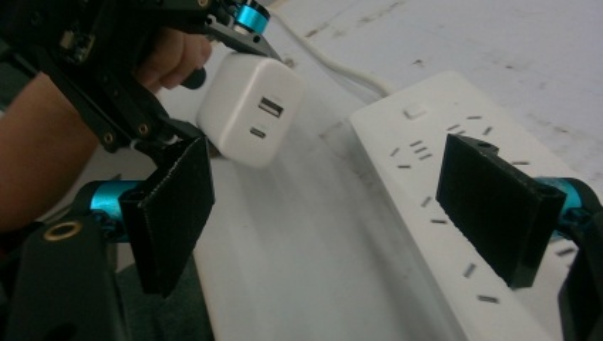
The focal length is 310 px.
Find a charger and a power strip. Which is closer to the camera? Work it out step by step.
Charger: pixel (249, 117), depth ~ 13.3 cm
Power strip: pixel (411, 178), depth ~ 18.6 cm
Comparison: 13.3 < 18.6
Closer to the camera: charger
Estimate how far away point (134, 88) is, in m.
0.166
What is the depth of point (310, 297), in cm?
19.4
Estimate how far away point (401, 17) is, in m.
0.351
